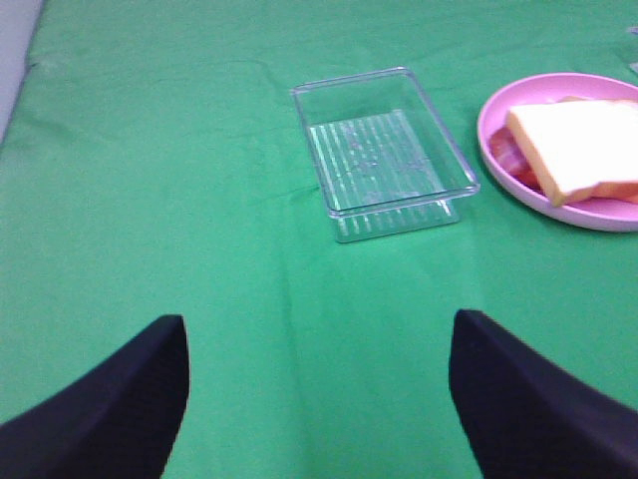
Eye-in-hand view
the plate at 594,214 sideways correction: Right: 9 inches
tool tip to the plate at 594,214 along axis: 11 inches
